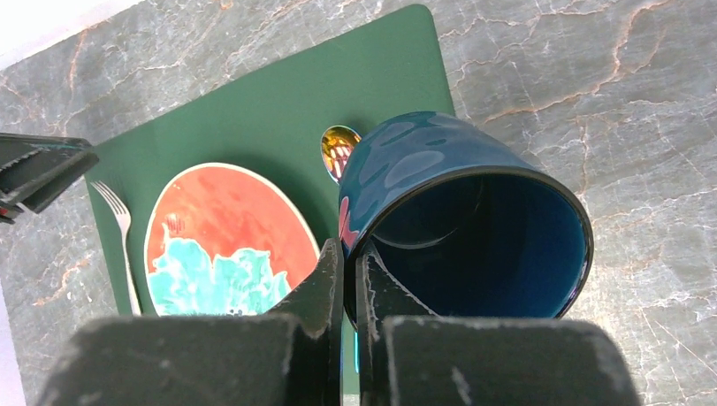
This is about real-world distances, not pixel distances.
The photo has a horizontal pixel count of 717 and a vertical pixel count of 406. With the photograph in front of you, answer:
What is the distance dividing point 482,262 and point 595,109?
136 millimetres

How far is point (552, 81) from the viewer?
0.25 metres

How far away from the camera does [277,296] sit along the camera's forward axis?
1.134ft

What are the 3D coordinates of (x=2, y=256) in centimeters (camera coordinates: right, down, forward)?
(-55.1, 8.3, 58.2)

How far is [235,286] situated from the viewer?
36.6 cm

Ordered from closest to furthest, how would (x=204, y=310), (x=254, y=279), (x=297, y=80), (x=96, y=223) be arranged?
(x=297, y=80)
(x=254, y=279)
(x=204, y=310)
(x=96, y=223)

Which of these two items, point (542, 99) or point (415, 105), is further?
point (415, 105)

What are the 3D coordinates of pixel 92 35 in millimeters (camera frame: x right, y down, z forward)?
(-304, -191, 431)

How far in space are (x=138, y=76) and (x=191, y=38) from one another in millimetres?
87

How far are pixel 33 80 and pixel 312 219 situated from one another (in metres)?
0.45

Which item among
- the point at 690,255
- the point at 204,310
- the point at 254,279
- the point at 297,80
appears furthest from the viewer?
the point at 204,310

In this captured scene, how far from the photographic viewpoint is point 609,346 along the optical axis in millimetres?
33

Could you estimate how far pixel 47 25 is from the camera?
45.4 centimetres

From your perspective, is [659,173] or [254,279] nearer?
[659,173]

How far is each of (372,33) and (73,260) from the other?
0.49 m

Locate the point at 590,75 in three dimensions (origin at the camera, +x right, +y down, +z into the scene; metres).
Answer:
(0.145, -0.079, 0.238)

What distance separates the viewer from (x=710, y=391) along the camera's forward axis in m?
0.23

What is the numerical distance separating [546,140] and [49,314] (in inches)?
26.56

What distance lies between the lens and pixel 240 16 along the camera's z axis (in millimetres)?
342

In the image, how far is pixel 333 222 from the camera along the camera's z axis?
0.33m

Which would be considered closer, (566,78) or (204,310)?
(566,78)

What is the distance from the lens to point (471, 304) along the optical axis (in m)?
0.17

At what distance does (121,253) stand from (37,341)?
273mm
